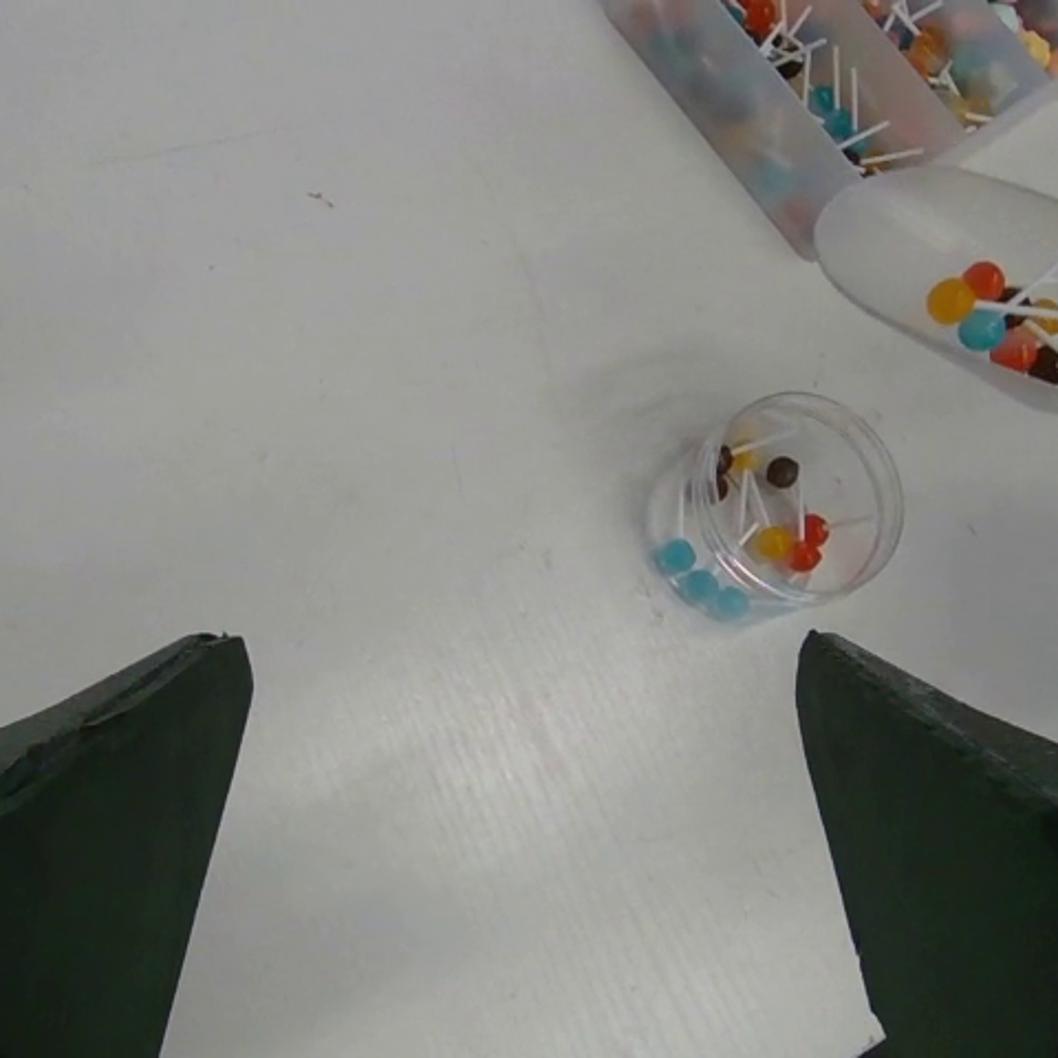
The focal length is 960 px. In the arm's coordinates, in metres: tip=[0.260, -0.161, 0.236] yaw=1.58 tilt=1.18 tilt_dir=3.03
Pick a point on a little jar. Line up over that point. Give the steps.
Little jar: at (776, 501)
Where the gripper would land: (346, 750)
Offset right in the image ≈ 0.174 m
Offset up in the image ≈ 0.108 m
Image right, in the arm's axes = (cos(yaw), sin(yaw)) = (cos(1.58), sin(1.58)) = (-0.009, 1.000)
Image up, in the arm's axes = (-sin(yaw), cos(yaw)) = (-1.000, -0.009)
Move = offset right · image right + offset up · image up = 0.174 · (-0.009, 1.000) + 0.108 · (-1.000, -0.009) = (-0.110, 0.173) m
Goal = tip + move = (0.260, -0.161) + (-0.110, 0.173) = (0.150, 0.012) m
Length of the move = √((-0.110)² + 0.173²) = 0.205 m
Lined up to begin with (within 0.02 m)? 0.205 ≥ 0.02, so no
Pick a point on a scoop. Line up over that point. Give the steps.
Scoop: at (1037, 287)
Where the gripper would land: (346, 750)
Offset right in the image ≈ 0.175 m
Offset up in the image ≈ 0.128 m
Image right, in the arm's axes = (cos(yaw), sin(yaw)) = (cos(1.58), sin(1.58)) = (-0.009, 1.000)
Image up, in the arm's axes = (-sin(yaw), cos(yaw)) = (-1.000, -0.009)
Move = offset right · image right + offset up · image up = 0.175 · (-0.009, 1.000) + 0.128 · (-1.000, -0.009) = (-0.130, 0.174) m
Goal = tip + move = (0.260, -0.161) + (-0.130, 0.174) = (0.130, 0.013) m
Length of the move = √((-0.130)² + 0.174²) = 0.217 m
Lined up to begin with (within 0.02 m)? 0.217 ≥ 0.02, so no
